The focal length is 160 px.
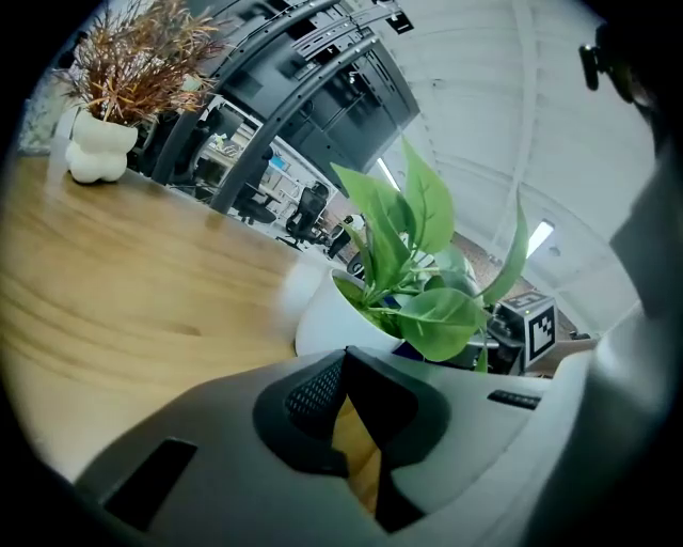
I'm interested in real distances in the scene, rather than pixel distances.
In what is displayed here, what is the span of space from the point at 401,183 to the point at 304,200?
2.600 meters

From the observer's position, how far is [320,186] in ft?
6.478

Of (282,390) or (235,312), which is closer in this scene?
(282,390)

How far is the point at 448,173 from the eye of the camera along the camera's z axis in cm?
232.8

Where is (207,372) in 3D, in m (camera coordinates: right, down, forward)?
(-0.088, 0.065, 0.078)

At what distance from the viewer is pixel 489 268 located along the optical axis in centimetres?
255.9

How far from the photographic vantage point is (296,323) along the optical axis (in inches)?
7.37

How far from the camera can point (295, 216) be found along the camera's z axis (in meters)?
2.153

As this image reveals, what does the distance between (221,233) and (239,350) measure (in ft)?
0.694

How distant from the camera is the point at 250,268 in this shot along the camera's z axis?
0.212 meters

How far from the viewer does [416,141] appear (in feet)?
6.710

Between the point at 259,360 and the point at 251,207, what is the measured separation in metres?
1.854

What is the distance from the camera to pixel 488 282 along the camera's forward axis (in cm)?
250.4

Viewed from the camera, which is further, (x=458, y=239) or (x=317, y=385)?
(x=458, y=239)

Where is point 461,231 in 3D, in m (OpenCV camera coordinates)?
(2.603, -0.906, 3.015)

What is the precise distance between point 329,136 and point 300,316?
0.646 metres

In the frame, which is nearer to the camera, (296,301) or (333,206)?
(296,301)
